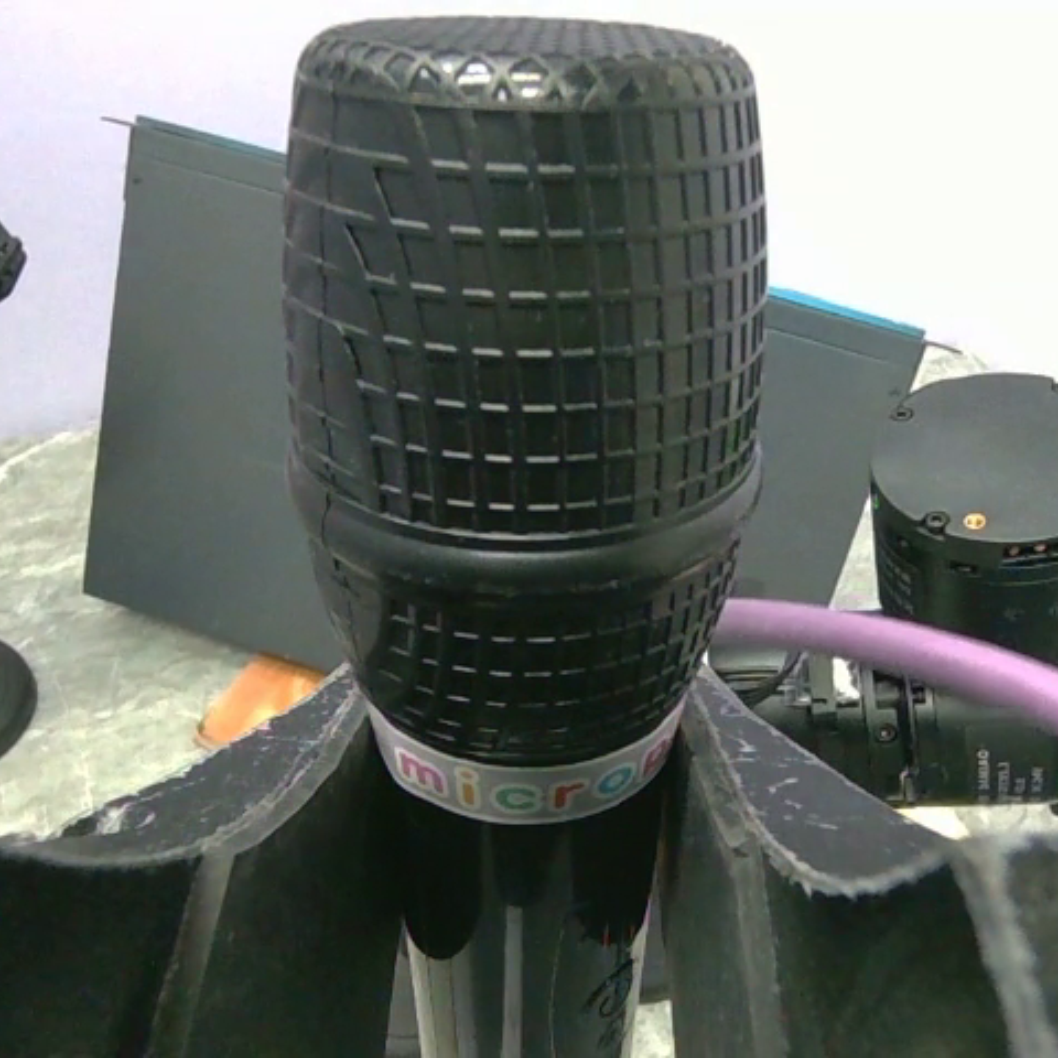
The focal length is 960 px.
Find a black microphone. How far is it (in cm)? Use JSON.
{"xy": [525, 397], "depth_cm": 7.0}
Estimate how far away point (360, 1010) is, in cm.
9.6
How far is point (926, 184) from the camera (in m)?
0.908
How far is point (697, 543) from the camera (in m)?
0.082
